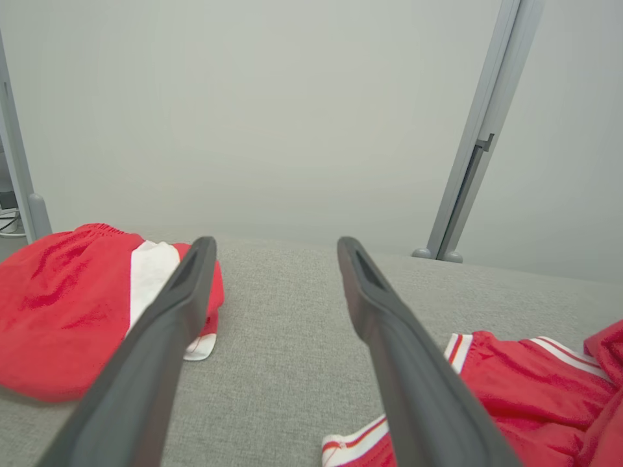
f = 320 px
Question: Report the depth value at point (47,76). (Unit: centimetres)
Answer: Estimated at 60.0 centimetres.

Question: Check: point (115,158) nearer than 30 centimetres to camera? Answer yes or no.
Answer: No

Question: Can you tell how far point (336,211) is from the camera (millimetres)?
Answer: It's roughly 700 millimetres from the lens.

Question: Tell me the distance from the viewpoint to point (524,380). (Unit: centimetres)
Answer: I'd estimate 24.0 centimetres.

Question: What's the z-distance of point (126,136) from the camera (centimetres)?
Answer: Maybe 65.0 centimetres.

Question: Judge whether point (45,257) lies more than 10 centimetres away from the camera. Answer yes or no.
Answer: Yes

